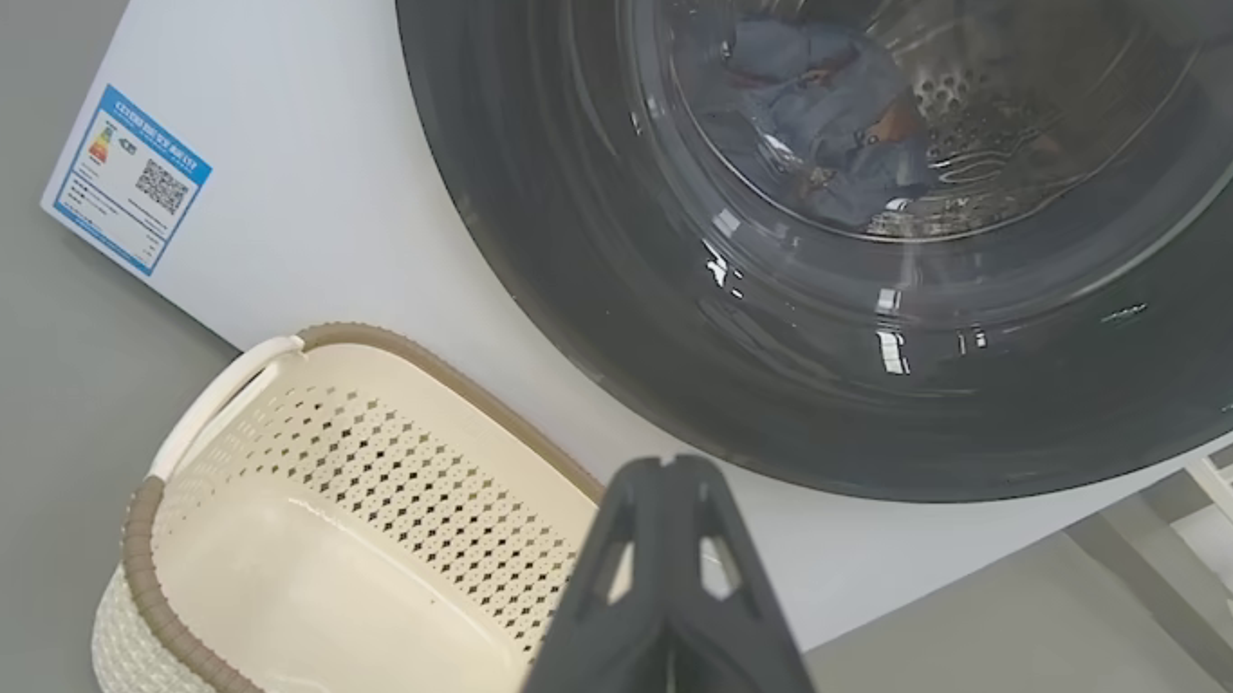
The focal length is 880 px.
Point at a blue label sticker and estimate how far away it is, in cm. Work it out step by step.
Pixel: (136, 177)
Edge pixels: (78, 145), (183, 219)
Span in the image = sqrt((183 - 78)**2 + (219 - 145)**2) = 128 px
Physical span ~ 6.8 cm
Depth = focal length * physical span / span in the image = 880 * 6.8 / 128 = 46.8 cm
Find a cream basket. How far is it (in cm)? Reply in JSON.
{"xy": [360, 511], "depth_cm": 53.9}
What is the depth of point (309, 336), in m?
0.45
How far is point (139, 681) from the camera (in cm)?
34.6
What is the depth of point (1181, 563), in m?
1.49
